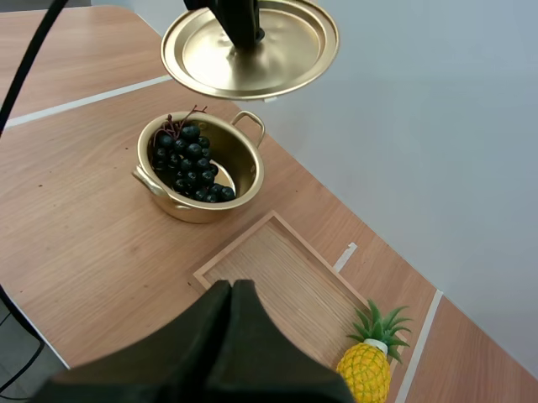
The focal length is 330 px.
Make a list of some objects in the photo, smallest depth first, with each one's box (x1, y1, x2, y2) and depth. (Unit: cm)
- yellow toy pineapple: [337, 300, 410, 403]; 35.1 cm
- wooden tray: [193, 212, 369, 369]; 43.4 cm
- gold metal pot: [133, 111, 265, 223]; 48.7 cm

